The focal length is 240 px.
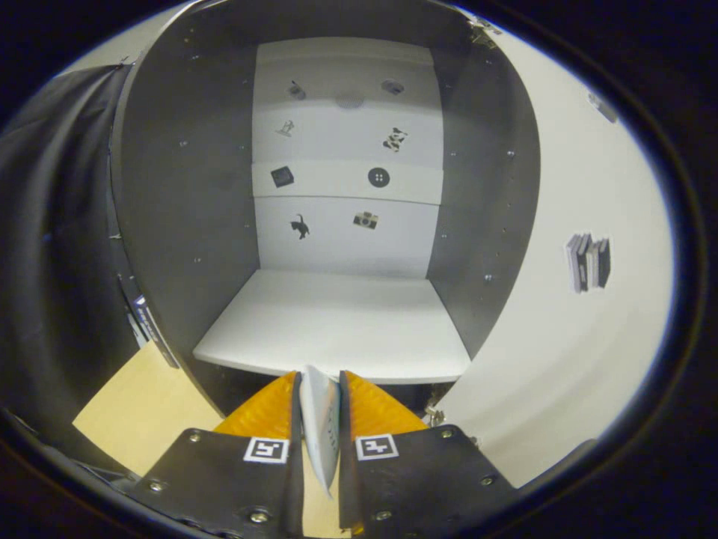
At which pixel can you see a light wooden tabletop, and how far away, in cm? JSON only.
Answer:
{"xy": [143, 404], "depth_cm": 32.7}

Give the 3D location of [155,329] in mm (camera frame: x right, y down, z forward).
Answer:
(-464, 159, 407)

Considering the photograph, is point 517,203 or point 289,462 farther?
point 517,203

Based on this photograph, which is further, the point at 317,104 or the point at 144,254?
the point at 317,104

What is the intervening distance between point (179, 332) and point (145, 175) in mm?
195

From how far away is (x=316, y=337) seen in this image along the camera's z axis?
29.5 cm

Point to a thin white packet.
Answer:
(320,426)

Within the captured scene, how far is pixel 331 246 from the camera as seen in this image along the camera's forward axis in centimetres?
48.9

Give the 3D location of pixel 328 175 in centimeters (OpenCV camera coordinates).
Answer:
(-5.0, -20.0, 42.1)

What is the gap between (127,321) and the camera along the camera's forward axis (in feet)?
1.761

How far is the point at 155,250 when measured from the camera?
172 millimetres

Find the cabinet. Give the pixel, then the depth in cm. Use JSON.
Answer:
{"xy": [188, 187], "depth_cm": 21.4}

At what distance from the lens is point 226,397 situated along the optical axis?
0.972ft

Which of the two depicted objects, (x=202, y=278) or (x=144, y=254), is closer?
(x=144, y=254)

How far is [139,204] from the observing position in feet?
0.466

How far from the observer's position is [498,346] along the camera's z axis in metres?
0.210

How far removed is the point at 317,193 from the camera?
0.438 metres

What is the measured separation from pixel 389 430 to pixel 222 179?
0.375m

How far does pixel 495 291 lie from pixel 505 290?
2.0 centimetres

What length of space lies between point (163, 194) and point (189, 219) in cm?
5.8

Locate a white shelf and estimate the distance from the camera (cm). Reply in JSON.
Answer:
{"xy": [334, 326], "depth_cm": 32.3}
